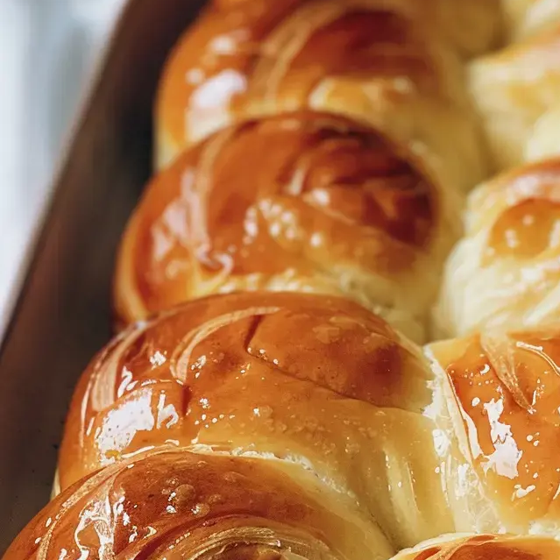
Give me the range from the camera to the bread roll near 271,400.

Around 0.399 m

For the log: distance between the bread roll near 271,400 and point 491,430?

Around 0.049 m

Relative to the camera, is point 326,305 farther off than point 342,53? (Y/N)

N

